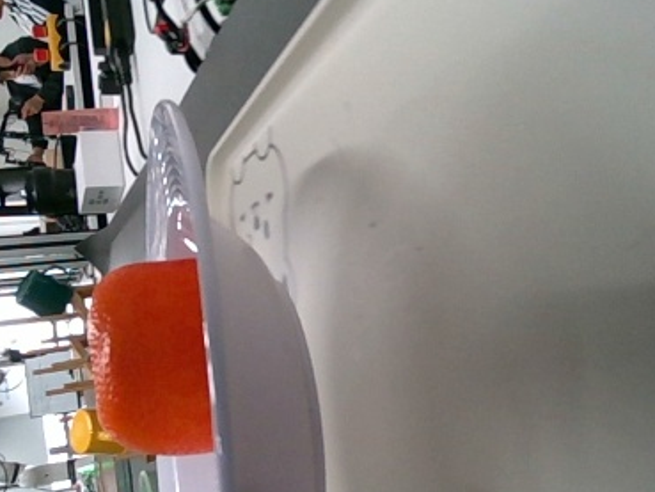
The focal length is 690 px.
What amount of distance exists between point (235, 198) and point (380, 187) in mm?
201

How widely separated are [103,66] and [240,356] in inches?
38.46

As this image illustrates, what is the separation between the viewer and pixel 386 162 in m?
0.244

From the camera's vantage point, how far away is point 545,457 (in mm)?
176

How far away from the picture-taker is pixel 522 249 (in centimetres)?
18.0

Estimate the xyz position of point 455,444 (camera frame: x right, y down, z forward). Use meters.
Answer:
(0.040, 0.063, 0.215)

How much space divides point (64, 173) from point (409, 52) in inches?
45.84

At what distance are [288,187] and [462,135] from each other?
14.9cm

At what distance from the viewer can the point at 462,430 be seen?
0.210 m

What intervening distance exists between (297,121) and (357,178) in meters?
0.068

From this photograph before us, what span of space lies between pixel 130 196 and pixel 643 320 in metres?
0.900

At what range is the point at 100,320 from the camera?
0.623 feet

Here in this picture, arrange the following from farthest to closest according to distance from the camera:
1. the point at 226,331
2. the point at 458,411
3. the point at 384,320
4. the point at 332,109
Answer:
the point at 332,109
the point at 384,320
the point at 458,411
the point at 226,331

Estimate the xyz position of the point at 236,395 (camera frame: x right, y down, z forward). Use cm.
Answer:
(-1.9, 3.1, 14.1)

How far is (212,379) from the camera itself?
13.5 centimetres

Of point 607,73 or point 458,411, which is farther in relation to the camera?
point 458,411

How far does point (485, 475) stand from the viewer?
0.200m

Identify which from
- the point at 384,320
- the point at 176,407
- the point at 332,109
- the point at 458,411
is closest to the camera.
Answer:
the point at 176,407

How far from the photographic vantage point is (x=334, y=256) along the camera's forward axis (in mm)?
293

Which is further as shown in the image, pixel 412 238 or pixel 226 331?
pixel 412 238

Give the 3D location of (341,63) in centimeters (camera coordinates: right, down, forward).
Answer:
(0.5, -6.9, 27.0)

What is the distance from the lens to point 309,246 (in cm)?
31.9
